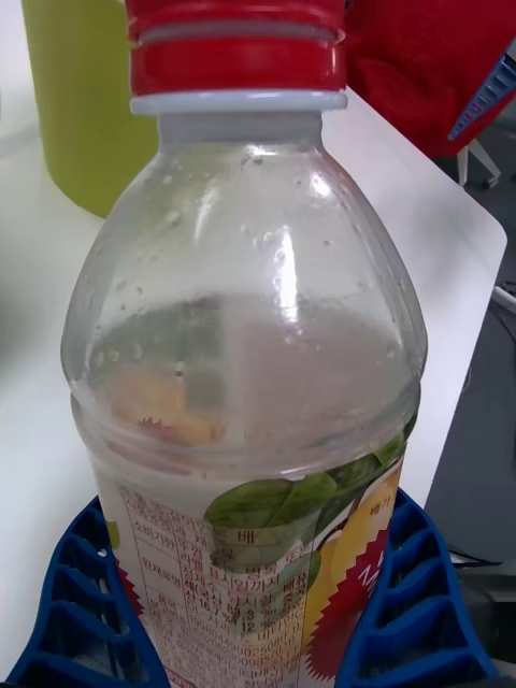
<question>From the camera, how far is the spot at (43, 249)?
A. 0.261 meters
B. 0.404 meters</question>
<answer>B</answer>
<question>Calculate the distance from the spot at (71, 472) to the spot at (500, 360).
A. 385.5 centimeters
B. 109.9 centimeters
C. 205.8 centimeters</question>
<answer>C</answer>
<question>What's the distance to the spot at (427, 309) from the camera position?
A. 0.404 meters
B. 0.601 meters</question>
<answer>B</answer>
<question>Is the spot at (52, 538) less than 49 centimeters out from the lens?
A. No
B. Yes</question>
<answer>B</answer>
